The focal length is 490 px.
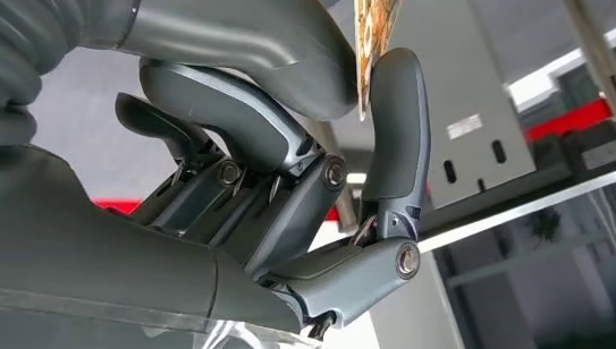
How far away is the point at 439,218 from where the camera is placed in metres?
0.848

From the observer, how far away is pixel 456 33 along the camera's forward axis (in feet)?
3.137

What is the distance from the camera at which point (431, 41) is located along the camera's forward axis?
98.6 centimetres

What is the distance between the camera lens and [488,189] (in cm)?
80.9

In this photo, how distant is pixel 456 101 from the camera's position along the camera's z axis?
2.973 ft

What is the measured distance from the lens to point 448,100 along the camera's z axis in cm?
91.8

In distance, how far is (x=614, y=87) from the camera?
3.236 feet

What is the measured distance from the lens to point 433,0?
1.017m
